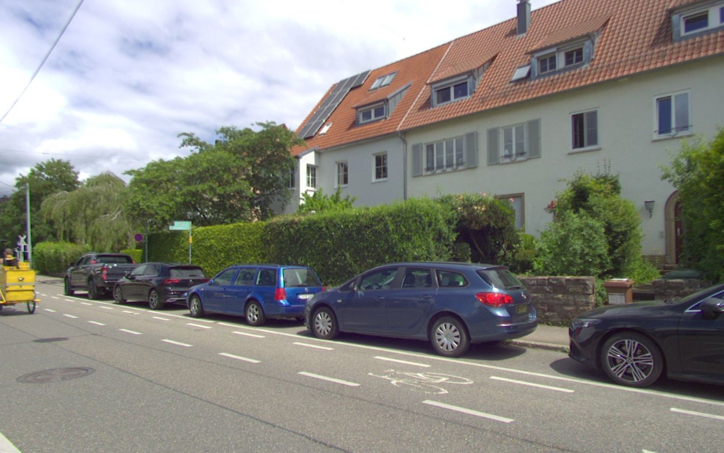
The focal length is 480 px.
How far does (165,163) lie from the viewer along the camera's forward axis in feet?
85.2

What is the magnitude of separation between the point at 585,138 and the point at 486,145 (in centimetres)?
464

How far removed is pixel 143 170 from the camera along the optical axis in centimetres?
2325

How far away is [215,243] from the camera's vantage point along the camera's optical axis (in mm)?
19627

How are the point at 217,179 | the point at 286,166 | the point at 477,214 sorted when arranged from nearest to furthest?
the point at 477,214 → the point at 217,179 → the point at 286,166

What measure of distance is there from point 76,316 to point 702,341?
13938 millimetres

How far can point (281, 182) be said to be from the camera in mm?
28210

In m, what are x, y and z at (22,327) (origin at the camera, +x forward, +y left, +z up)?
(10.69, 7.74, -2.24)

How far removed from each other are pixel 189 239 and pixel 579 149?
16.4 metres

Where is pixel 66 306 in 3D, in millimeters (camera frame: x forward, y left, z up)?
(16112, 10101, -2665)

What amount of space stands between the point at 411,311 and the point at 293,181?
22.7 meters

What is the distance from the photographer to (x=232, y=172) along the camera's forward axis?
22.4 metres

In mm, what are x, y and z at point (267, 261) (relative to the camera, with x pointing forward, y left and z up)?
(17143, 3438, -1223)

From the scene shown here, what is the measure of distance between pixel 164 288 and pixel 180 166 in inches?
367

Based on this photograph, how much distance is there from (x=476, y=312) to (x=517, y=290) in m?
0.90

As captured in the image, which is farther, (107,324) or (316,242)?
(316,242)

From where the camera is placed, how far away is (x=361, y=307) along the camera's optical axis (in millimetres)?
8549

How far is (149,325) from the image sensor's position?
11.3 m

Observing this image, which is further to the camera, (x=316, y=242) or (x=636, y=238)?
(x=316, y=242)

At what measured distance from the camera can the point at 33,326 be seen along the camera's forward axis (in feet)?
35.4

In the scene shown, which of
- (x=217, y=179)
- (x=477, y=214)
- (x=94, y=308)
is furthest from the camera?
(x=217, y=179)

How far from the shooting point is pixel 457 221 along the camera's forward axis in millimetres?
14581
